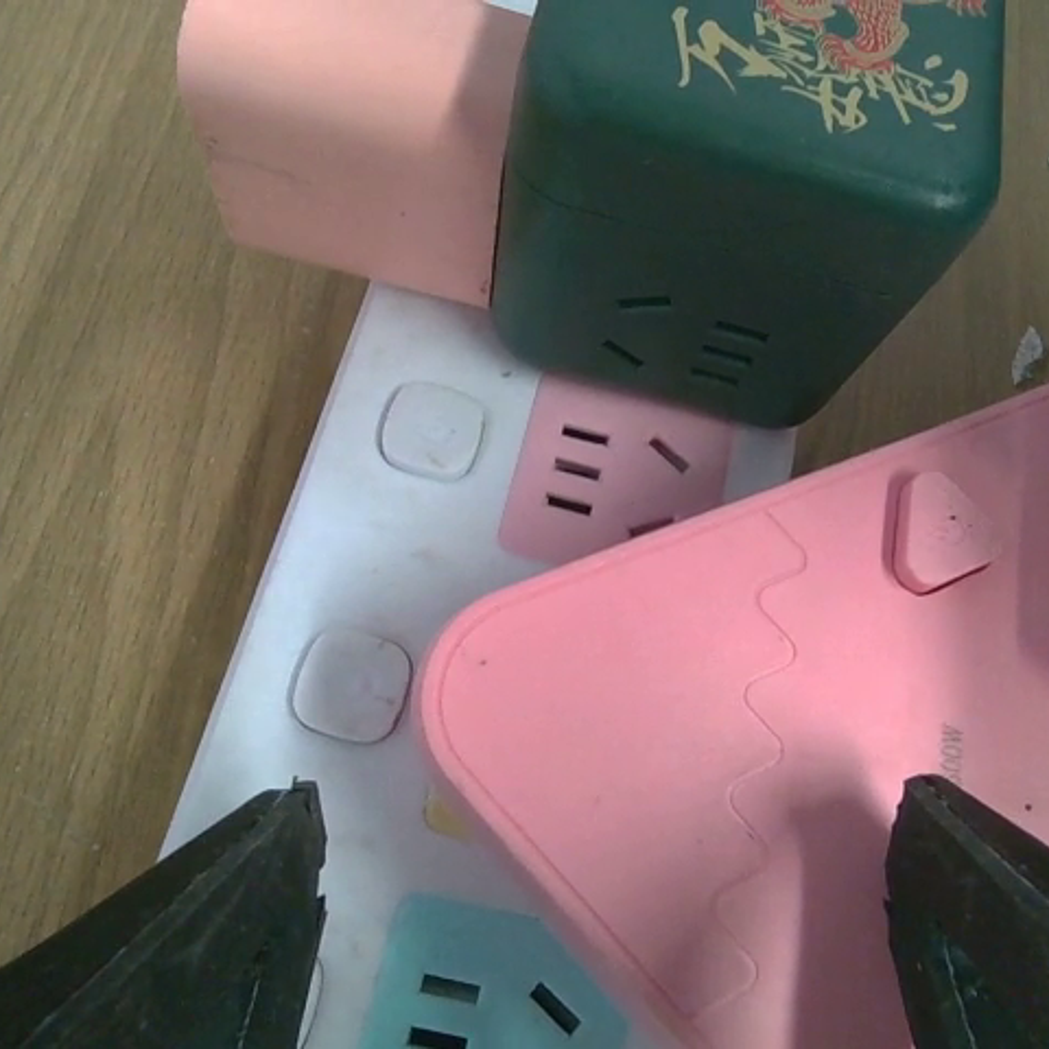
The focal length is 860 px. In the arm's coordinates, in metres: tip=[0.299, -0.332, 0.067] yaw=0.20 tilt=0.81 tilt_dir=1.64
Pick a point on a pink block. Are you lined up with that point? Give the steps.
Pink block: pixel (687, 722)
Where the gripper would land if lowered vertically: (600, 840)
Error right in the image ≈ 0.010 m
Error up in the image ≈ 0.012 m
Image right, in the arm's axes = (cos(yaw), sin(yaw)) = (cos(0.20), sin(0.20)) = (0.980, 0.199)
Image up, in the arm's axes = (-sin(yaw), cos(yaw)) = (-0.199, 0.980)
Move = error right × image right + error up × image up = 0.010 × (0.980, 0.199) + 0.012 × (-0.199, 0.980) = (0.007, 0.014) m
New position = tip + move = (0.299, -0.332) + (0.007, 0.014) = (0.306, -0.318) m
Distance to move = √(0.007² + 0.014²) = 0.016 m
Lined up (within 0.02 m)? 0.016 < 0.02, so yes
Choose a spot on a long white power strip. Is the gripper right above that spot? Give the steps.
Long white power strip: pixel (462, 470)
Where the gripper would land if lowered vertically: (600, 840)
Error right in the image ≈ -0.018 m
Error up in the image ≈ 0.056 m
Image right, in the arm's axes = (cos(yaw), sin(yaw)) = (cos(0.20), sin(0.20)) = (0.980, 0.199)
Image up, in the arm's axes = (-sin(yaw), cos(yaw)) = (-0.199, 0.980)
Move = error right × image right + error up × image up = -0.018 × (0.980, 0.199) + 0.056 × (-0.199, 0.980) = (-0.029, 0.051) m
New position = tip + move = (0.299, -0.332) + (-0.029, 0.051) = (0.270, -0.281) m
Distance to move = √((-0.029)² + 0.051²) = 0.059 m
Lined up (within 0.02 m)? 0.059 ≥ 0.02, so no
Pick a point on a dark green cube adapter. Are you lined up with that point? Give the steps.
Dark green cube adapter: pixel (744, 180)
Where the gripper would land if lowered vertically: (600, 840)
Error right in the image ≈ 0.013 m
Error up in the image ≈ 0.068 m
Image right, in the arm's axes = (cos(yaw), sin(yaw)) = (cos(0.20), sin(0.20)) = (0.980, 0.199)
Image up, in the arm's axes = (-sin(yaw), cos(yaw)) = (-0.199, 0.980)
Move = error right × image right + error up × image up = 0.013 × (0.980, 0.199) + 0.068 × (-0.199, 0.980) = (-0.001, 0.069) m
New position = tip + move = (0.299, -0.332) + (-0.001, 0.069) = (0.298, -0.263) m
Distance to move = √((-0.001)² + 0.069²) = 0.069 m
Lined up (within 0.02 m)? 0.069 ≥ 0.02, so no
